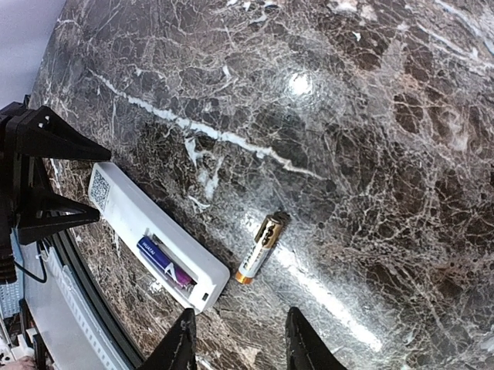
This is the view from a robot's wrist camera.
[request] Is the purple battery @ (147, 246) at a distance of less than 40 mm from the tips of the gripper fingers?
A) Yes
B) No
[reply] B
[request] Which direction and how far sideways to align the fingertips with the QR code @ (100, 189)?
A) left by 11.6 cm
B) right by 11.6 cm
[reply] A
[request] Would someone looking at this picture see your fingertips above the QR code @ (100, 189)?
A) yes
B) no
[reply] B
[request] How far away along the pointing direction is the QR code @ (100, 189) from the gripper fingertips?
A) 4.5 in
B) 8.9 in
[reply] A
